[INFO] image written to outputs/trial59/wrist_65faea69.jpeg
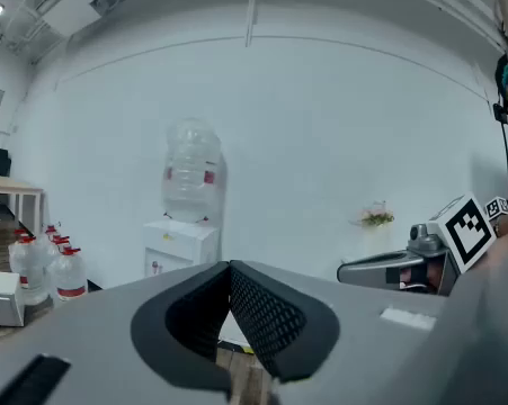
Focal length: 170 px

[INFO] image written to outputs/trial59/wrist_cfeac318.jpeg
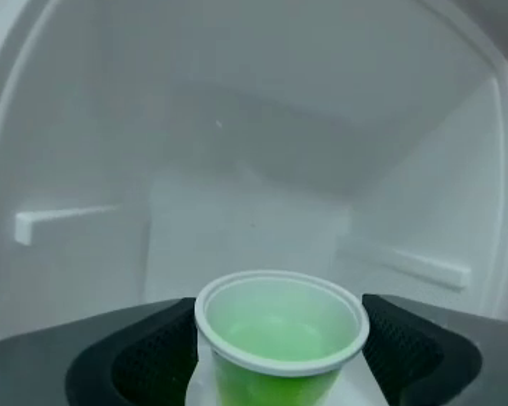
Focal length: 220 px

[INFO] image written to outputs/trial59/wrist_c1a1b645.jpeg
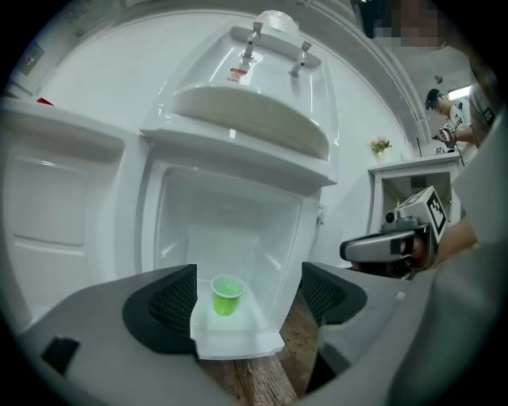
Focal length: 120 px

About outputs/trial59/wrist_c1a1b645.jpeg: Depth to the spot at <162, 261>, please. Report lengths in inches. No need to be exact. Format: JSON {"answer_in": 6}
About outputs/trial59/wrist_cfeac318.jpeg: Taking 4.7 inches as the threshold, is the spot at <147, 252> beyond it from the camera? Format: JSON {"answer": true}
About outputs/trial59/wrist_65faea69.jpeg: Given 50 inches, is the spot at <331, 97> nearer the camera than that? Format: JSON {"answer": true}
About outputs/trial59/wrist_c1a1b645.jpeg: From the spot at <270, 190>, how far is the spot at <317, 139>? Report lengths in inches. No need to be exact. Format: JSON {"answer_in": 4}
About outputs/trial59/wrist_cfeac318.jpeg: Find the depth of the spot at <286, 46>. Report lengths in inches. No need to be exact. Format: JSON {"answer_in": 6}
